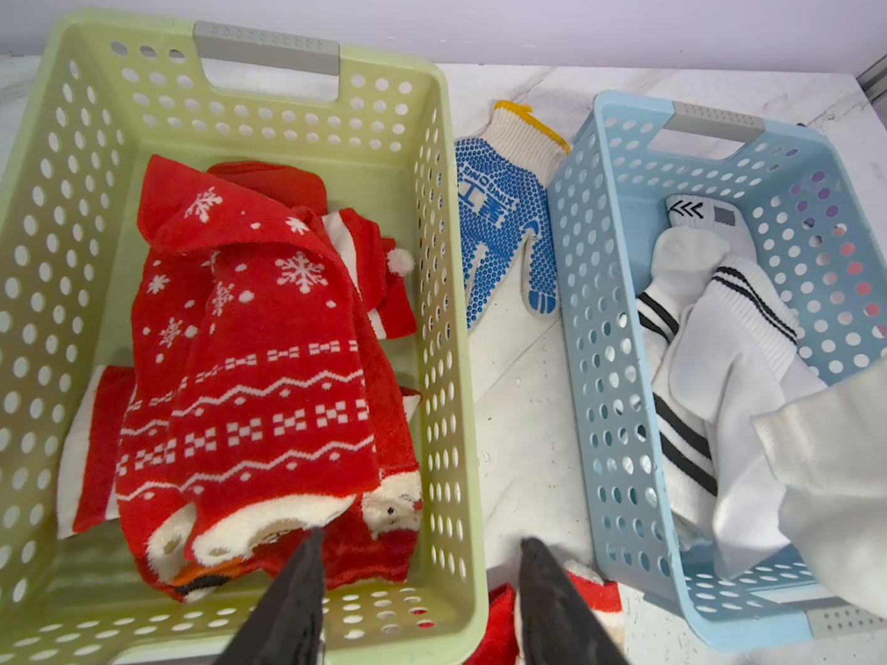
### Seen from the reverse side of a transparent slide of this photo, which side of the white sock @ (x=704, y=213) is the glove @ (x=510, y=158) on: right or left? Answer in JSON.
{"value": "right"}

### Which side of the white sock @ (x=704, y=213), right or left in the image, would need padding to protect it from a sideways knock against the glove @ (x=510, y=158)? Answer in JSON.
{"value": "left"}

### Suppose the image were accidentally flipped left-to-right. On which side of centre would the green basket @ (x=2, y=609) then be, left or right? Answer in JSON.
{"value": "right"}

